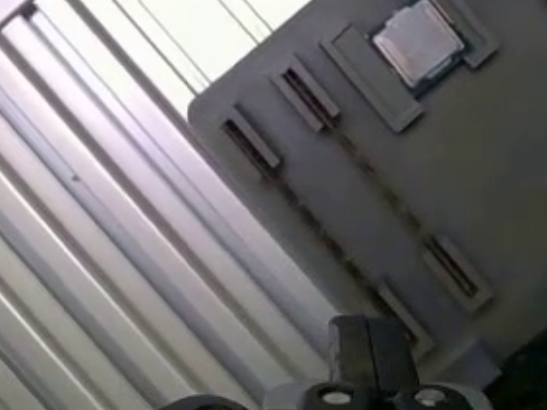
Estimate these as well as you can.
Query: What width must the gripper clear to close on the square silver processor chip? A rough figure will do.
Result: 33 mm
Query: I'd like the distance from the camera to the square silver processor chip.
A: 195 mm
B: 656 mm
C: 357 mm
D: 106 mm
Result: C: 357 mm
